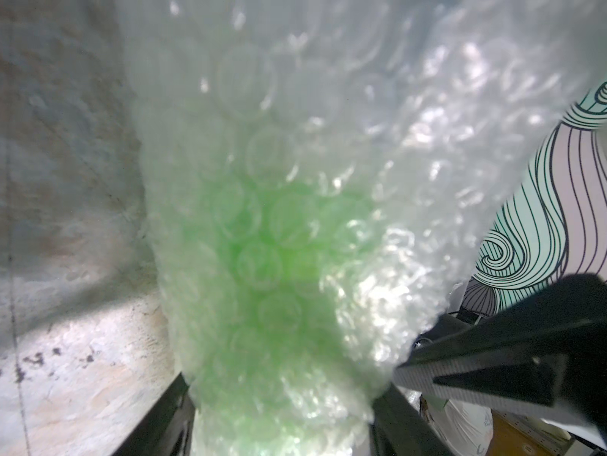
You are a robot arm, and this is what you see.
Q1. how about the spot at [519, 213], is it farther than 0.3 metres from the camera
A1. Yes

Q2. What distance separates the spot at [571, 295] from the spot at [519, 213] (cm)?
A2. 56.3 centimetres

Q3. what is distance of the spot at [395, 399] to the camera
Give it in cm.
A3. 7.9 centimetres

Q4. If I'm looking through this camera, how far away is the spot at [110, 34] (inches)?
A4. 2.8 inches

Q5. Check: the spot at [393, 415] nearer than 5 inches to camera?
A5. Yes

